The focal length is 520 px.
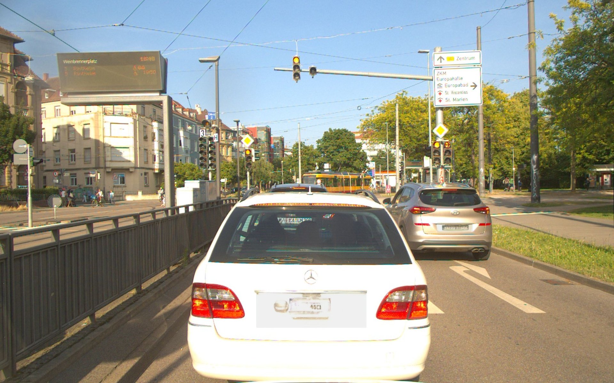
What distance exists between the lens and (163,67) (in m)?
8.53

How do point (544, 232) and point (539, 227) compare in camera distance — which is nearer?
point (544, 232)

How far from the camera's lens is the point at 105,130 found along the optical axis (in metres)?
73.0

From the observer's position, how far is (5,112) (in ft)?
136

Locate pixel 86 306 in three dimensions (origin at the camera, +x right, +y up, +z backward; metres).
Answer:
(-2.08, -1.04, -4.76)

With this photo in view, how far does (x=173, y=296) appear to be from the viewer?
22.0 ft

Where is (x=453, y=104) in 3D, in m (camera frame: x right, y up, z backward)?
(5.22, 2.96, -19.02)

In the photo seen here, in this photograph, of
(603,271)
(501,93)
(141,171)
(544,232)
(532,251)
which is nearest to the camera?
(603,271)

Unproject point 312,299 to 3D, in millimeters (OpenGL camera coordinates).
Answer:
(2, -659, -3196)

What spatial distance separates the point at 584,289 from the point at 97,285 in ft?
23.0

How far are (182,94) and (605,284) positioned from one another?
65.5 feet

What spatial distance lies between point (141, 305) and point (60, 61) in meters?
4.60

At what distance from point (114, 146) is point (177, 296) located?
236 ft

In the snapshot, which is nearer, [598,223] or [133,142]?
[598,223]

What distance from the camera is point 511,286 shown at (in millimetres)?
8180

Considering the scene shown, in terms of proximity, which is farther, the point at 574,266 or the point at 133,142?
the point at 133,142

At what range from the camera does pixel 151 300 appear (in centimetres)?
617

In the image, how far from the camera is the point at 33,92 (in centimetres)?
5498

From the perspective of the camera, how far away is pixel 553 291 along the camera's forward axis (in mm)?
7882

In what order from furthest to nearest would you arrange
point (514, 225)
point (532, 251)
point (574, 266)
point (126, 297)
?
point (514, 225), point (532, 251), point (574, 266), point (126, 297)

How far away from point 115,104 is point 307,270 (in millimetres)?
6440

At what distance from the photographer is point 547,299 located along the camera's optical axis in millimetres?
7239

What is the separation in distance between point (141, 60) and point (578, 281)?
26.5ft
